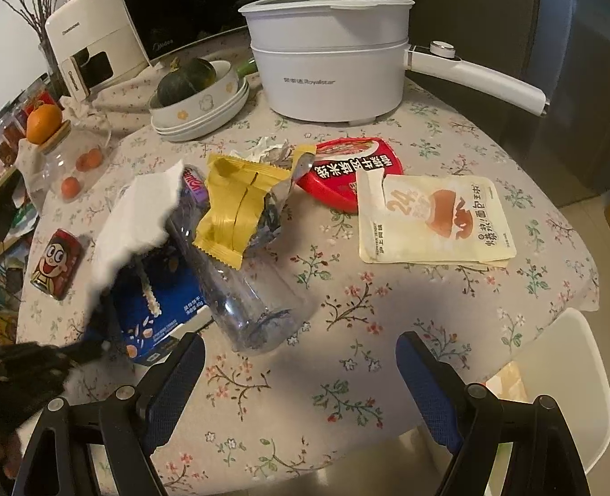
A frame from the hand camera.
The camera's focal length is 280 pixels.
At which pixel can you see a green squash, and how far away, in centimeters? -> <181, 83>, 32 cm
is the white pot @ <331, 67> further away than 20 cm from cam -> Yes.
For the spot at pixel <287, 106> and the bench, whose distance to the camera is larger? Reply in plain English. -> I can't tell, because I don't see any bench.
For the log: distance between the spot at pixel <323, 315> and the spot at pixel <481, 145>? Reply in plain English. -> roughly 31 cm
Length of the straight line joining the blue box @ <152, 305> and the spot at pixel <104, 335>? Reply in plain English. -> Straight line: 7 cm.
